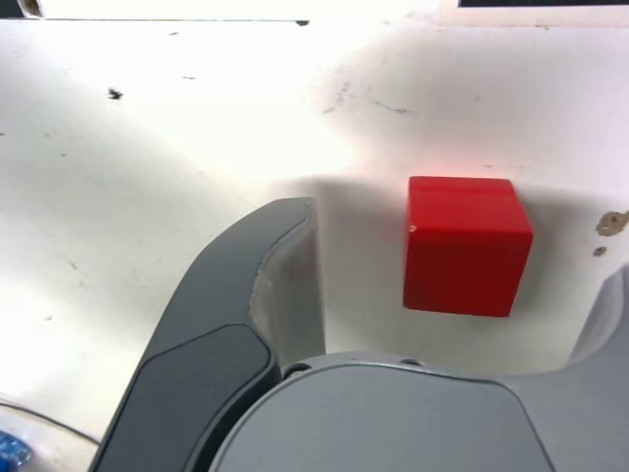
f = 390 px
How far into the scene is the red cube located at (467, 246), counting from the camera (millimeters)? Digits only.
129

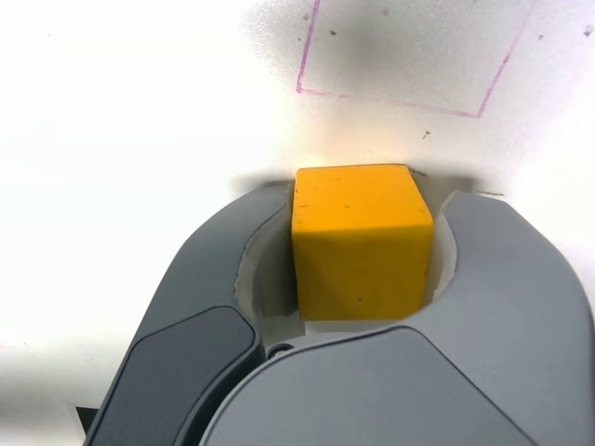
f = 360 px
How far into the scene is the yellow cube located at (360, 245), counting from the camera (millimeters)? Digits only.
103

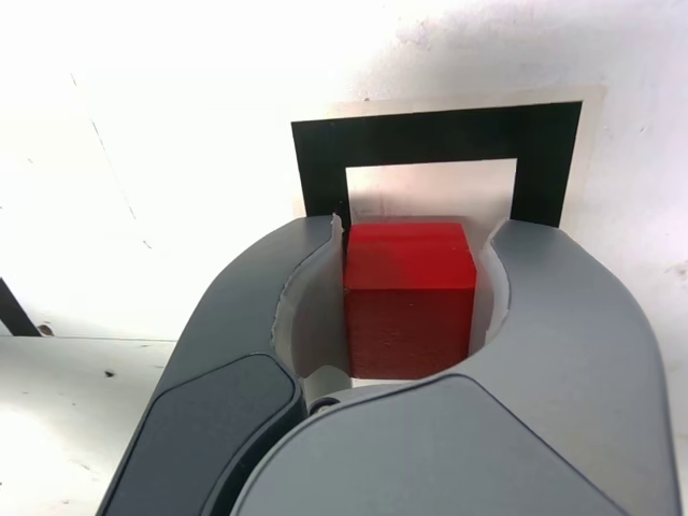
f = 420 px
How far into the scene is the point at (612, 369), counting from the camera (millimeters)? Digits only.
66

